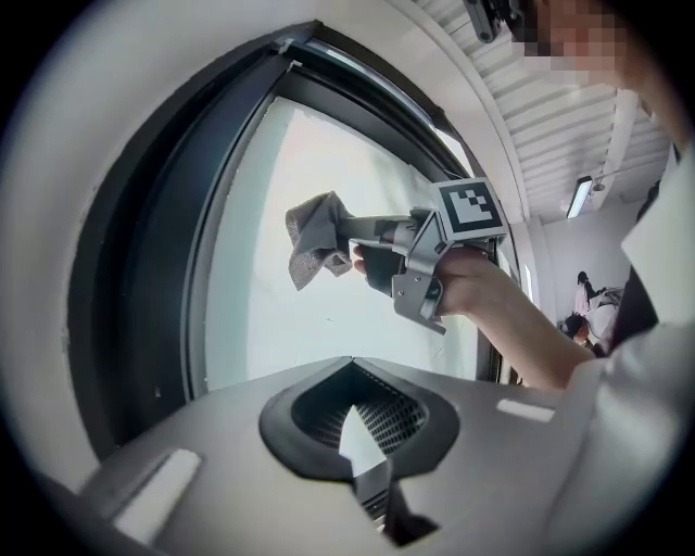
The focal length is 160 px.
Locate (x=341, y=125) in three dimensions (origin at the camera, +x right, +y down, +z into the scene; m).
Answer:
(-0.014, -0.353, 0.302)

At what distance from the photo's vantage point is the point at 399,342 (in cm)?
29.0

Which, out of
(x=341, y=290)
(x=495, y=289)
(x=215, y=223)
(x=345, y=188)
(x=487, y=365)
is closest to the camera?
(x=495, y=289)

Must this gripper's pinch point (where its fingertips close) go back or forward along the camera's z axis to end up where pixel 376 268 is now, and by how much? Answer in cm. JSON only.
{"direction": "forward", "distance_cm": 9.4}

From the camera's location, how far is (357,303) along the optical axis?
0.253 m

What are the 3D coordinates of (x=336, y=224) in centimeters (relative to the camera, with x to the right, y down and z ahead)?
(-1.5, -6.8, 20.7)

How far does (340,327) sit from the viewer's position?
23.0 cm

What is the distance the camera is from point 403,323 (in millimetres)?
304

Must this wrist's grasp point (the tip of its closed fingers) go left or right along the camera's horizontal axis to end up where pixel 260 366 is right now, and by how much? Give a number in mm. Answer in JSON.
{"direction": "left", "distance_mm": 110}

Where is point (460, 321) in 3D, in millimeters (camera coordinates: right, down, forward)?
(364, 146, 457)

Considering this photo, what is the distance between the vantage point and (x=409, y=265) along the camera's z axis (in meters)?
0.151

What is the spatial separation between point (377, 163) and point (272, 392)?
0.441 meters

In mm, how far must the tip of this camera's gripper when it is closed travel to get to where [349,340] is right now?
131

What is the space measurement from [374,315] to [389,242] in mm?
137

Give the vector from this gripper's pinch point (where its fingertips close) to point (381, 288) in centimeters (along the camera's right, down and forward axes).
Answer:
(3.5, -3.9, 9.4)

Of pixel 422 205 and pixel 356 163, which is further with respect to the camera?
pixel 422 205

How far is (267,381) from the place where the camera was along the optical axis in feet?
0.226

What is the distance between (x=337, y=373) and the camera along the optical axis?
8.4cm

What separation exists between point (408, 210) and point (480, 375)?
717 mm

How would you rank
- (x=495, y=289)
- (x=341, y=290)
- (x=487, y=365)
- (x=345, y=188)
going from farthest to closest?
(x=487, y=365)
(x=345, y=188)
(x=341, y=290)
(x=495, y=289)

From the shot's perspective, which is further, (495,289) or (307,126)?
(307,126)

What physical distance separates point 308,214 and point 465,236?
0.167 metres

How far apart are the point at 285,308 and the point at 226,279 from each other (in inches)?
3.03

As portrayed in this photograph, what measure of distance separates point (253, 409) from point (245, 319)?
0.142 m

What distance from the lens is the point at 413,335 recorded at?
0.315 meters

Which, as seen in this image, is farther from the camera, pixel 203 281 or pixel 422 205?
pixel 422 205

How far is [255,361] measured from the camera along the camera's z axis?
16.3 centimetres
